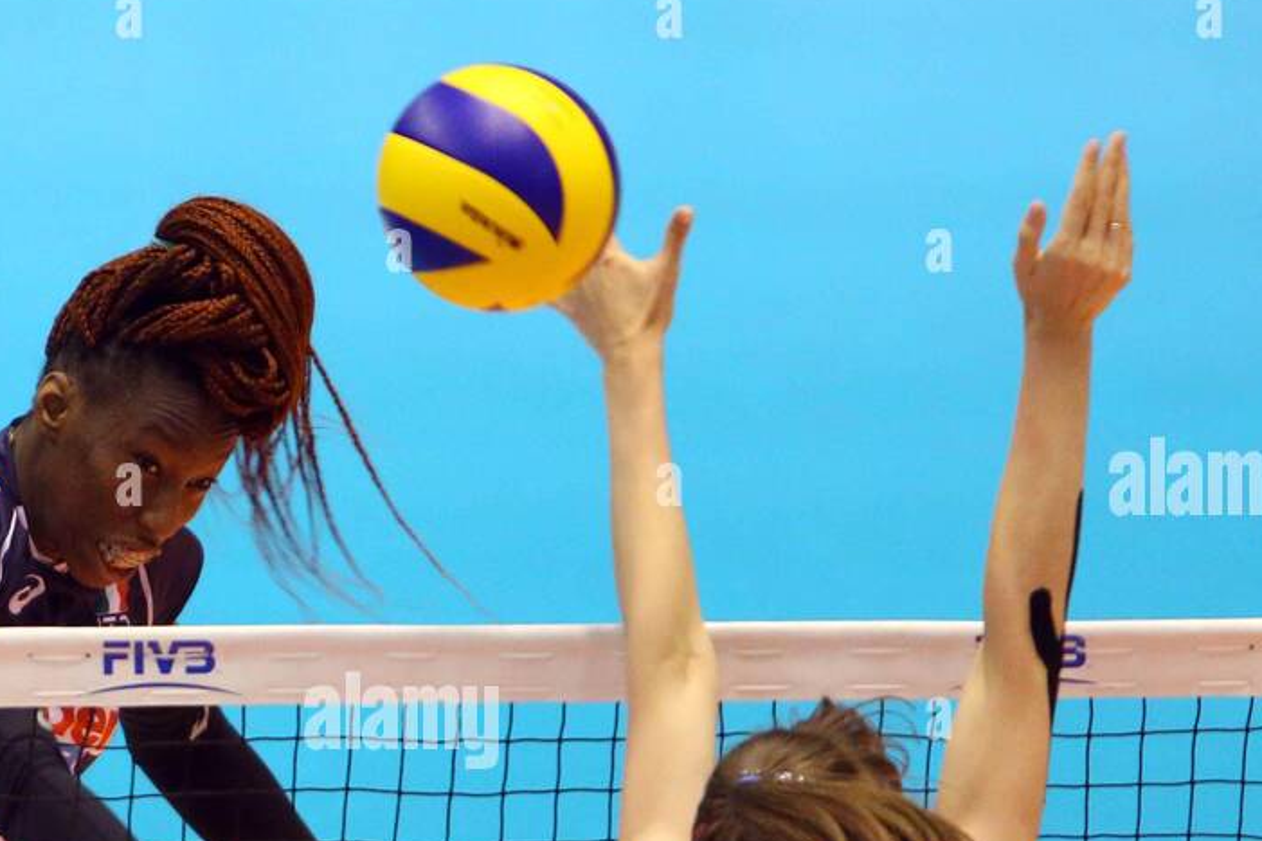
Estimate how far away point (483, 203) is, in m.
5.38
